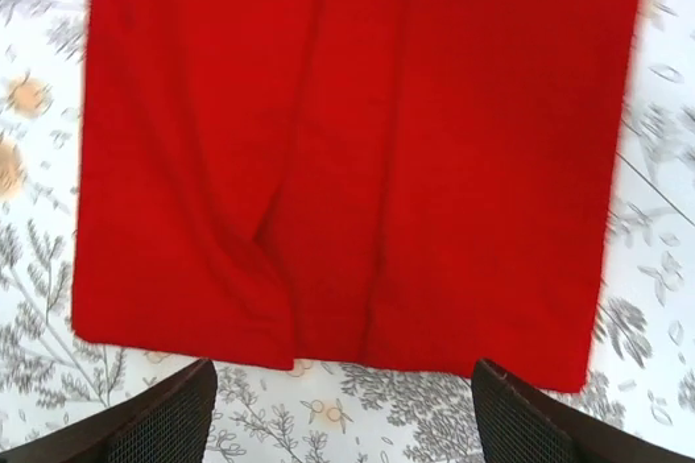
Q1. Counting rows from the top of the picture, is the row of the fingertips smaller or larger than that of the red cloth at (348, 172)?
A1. Larger.

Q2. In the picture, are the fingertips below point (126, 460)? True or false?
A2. False.

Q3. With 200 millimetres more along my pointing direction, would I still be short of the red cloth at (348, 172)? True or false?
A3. False.

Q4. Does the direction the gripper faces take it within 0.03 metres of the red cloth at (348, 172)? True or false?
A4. True.

